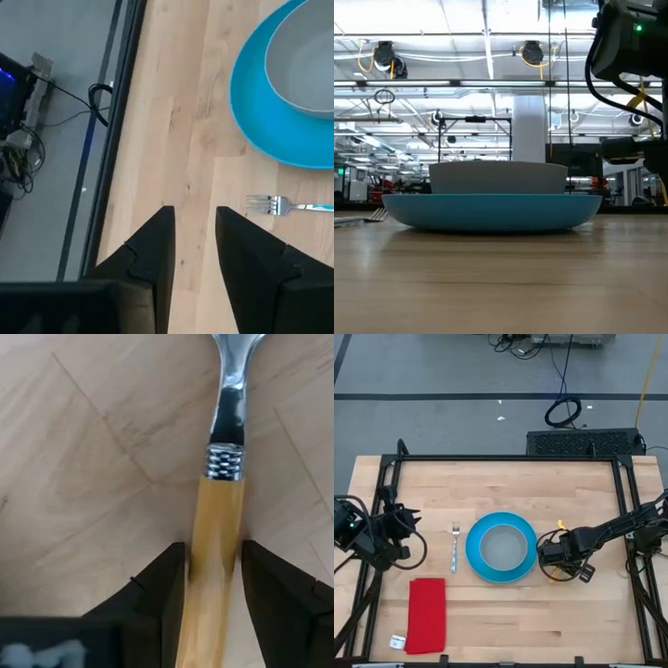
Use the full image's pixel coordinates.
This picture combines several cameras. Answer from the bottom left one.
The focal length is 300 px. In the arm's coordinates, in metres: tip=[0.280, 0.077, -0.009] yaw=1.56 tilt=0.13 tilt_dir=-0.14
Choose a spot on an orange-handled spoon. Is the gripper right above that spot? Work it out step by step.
Orange-handled spoon: at (221, 510)
Going straight down, the gripper lands at: (212, 553)
Offset right in the picture ≈ 0.001 m
Offset up in the picture ≈ 0.022 m
Picture right, in the arm's axes = (cos(yaw), sin(yaw)) = (cos(1.56), sin(1.56)) = (0.011, 1.000)
Picture up, in the arm's axes = (-sin(yaw), cos(yaw)) = (-1.000, 0.011)
Move = offset right * picture right + offset up * picture up = 0.001 * (0.011, 1.000) + 0.022 * (-1.000, 0.011) = (-0.022, 0.001) m
Target = tip + move = (0.280, 0.077) + (-0.022, 0.001) = (0.258, 0.078) m
Distance to move = sqrt((-0.022)^2 + 0.001^2) = 0.022 m
Lined up (within 0.02 m)? 0.022 >= 0.02, so no
